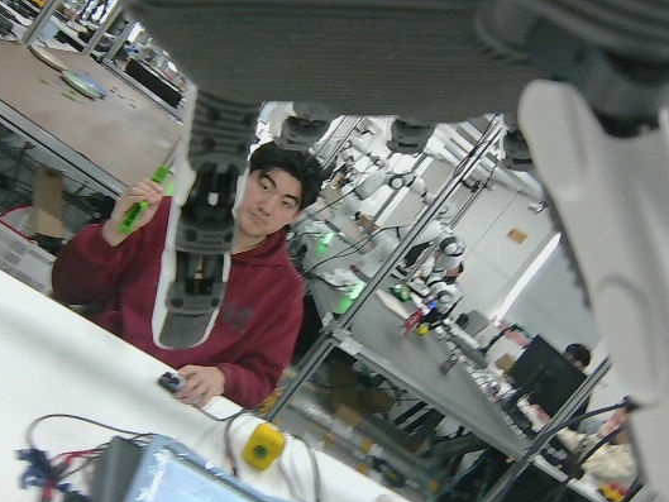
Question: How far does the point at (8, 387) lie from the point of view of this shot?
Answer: Approximately 79.4 cm.

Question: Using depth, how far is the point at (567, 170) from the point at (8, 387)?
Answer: Approximately 87.5 cm.

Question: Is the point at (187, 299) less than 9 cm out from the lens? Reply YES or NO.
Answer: NO.

